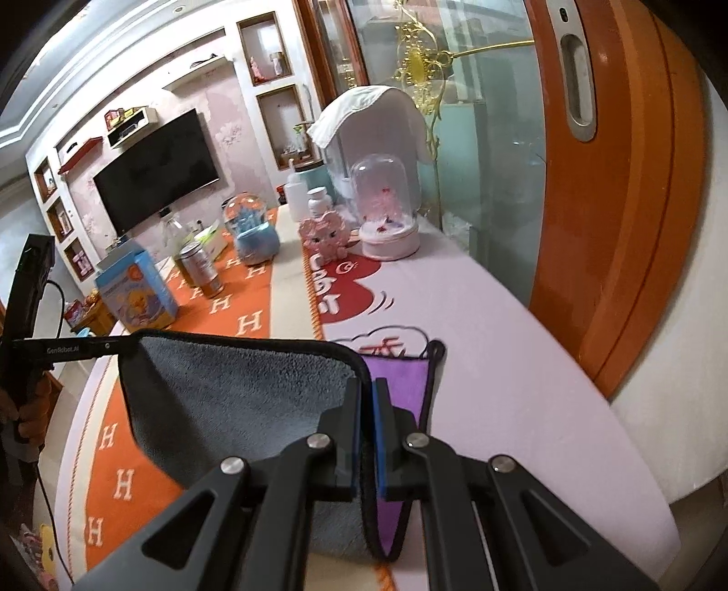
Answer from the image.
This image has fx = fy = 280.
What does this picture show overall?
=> Black grippers are handling a folded cloth or mat on a table in a home, with assorted small items and a wall-mounted TV further back.
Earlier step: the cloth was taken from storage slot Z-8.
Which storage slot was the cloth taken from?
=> Slot Z-8
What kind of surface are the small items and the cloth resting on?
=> They are on a pale table with a patterned runner along it.
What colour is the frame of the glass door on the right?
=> The door frame is reddish-brown.
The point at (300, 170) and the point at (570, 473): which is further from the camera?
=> The point at (300, 170) sits farther back.
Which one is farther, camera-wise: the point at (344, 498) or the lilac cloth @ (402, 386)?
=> My answer is the lilac cloth @ (402, 386).
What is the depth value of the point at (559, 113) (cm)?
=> It's roughly 16.9 cm from the lens.
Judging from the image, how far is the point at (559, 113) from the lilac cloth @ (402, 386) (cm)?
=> 32.9 cm or so.
